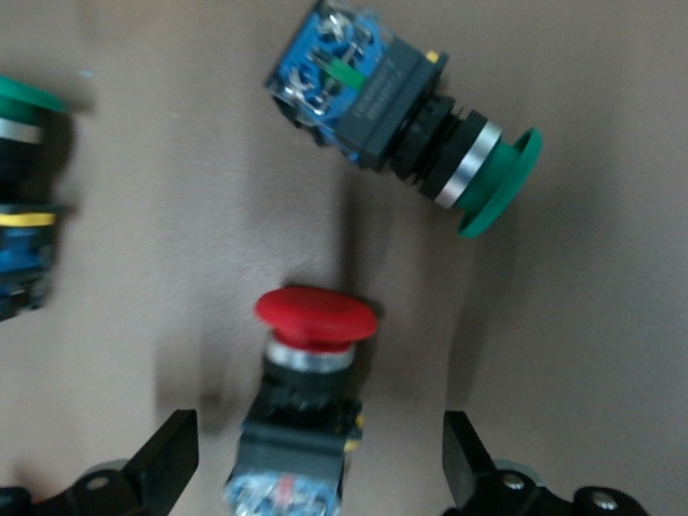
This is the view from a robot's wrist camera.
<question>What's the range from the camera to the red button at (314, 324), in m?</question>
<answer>About 0.120 m</answer>
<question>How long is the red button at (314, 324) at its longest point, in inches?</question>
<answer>About 1.4 in</answer>
